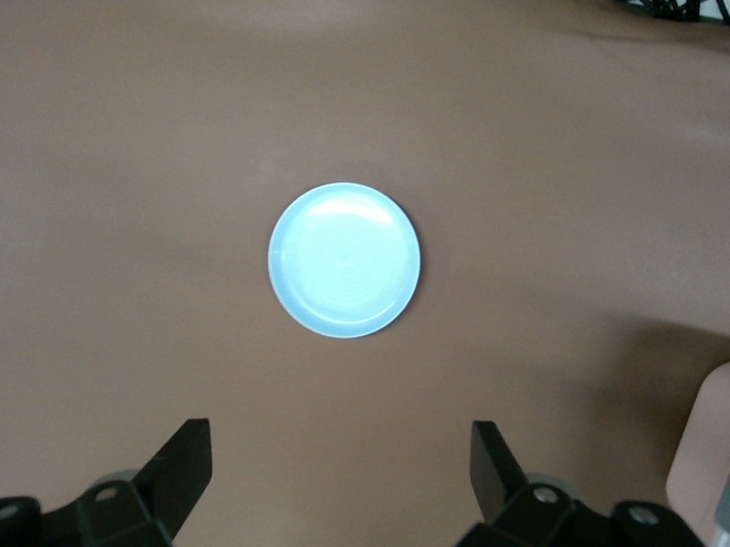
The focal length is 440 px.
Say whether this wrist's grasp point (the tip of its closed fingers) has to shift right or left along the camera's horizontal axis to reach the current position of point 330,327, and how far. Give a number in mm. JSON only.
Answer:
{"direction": "left", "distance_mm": 37}

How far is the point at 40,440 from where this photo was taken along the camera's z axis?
0.656 meters

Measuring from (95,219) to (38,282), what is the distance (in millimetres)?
135

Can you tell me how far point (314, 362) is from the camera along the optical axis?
564 mm

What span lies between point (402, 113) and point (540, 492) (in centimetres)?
47.8

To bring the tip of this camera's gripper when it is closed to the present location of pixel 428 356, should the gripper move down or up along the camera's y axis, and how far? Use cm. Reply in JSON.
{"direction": "down", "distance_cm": 3.2}

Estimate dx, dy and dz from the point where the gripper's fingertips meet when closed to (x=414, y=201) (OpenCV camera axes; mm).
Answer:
(65, -154, 359)

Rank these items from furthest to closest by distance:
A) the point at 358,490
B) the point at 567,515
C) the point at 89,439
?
the point at 89,439, the point at 358,490, the point at 567,515

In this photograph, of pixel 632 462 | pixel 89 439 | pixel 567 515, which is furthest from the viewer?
pixel 89 439

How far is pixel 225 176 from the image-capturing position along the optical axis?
56.4 centimetres

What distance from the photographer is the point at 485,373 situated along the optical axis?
1.724 ft

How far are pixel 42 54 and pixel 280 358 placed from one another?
1.724ft

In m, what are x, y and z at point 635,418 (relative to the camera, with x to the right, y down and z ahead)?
(0.304, 0.160, 0.498)

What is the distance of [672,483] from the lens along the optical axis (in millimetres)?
477

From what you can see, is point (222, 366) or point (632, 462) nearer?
point (632, 462)

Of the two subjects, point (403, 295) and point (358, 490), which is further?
point (358, 490)

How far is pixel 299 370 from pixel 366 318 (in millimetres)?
116

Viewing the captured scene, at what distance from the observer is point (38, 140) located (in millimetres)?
611

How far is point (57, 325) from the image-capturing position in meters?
0.632

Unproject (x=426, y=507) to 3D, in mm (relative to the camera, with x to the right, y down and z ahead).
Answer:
(72, 289, 554)

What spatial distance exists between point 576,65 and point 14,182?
0.752 meters

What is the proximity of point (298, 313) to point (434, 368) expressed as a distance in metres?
0.179

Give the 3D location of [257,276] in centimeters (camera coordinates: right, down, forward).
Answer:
(-14.3, -0.3, 56.8)

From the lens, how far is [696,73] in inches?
18.00

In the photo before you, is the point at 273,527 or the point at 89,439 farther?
the point at 89,439

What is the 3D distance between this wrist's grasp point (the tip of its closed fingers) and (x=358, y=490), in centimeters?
45.7

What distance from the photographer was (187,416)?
606 millimetres
